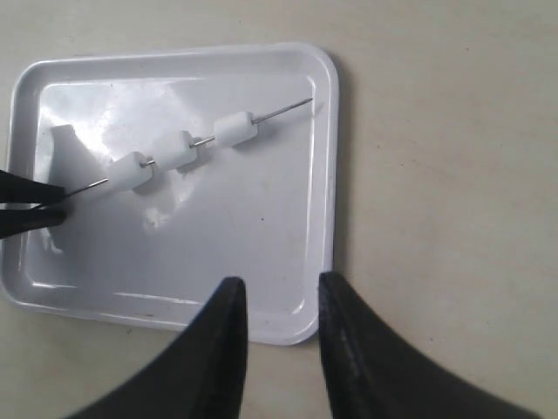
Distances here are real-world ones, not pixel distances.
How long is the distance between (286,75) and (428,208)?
0.128 m

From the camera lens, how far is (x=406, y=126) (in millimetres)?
271

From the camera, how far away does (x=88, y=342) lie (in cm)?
32.2

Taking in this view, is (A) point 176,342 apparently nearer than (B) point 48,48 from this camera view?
Yes

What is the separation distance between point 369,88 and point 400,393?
23.9cm

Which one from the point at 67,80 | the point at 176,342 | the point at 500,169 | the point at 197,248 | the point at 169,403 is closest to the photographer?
the point at 169,403

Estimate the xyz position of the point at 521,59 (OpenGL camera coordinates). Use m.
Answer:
(0.143, 0.077, -0.255)

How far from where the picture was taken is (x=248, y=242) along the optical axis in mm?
292

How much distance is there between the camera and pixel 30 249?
0.340 meters

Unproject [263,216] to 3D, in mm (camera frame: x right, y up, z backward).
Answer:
(-10, -18, -291)

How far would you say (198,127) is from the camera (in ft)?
1.013

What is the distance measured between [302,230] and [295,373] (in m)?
0.091

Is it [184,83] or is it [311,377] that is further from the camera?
[184,83]

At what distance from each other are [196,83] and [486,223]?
0.213m

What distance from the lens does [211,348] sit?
81 mm

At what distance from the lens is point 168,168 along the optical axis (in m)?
0.312

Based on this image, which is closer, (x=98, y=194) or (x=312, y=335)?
(x=312, y=335)

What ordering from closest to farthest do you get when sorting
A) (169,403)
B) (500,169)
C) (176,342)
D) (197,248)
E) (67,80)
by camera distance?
(169,403), (176,342), (500,169), (197,248), (67,80)

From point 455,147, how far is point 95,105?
262 millimetres

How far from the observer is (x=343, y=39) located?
0.939 feet

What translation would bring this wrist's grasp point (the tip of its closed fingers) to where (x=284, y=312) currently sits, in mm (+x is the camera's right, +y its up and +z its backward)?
(3, -47, -162)

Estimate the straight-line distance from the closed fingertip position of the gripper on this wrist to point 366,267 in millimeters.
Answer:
161

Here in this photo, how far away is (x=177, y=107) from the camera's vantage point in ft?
1.032

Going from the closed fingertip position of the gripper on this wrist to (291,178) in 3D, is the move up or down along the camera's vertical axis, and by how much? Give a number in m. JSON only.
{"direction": "up", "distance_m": 0.042}

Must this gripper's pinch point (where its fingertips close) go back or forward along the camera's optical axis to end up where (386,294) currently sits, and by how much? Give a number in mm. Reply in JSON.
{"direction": "forward", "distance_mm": 146}

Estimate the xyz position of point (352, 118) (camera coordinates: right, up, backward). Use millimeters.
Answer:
(49, 47, -281)
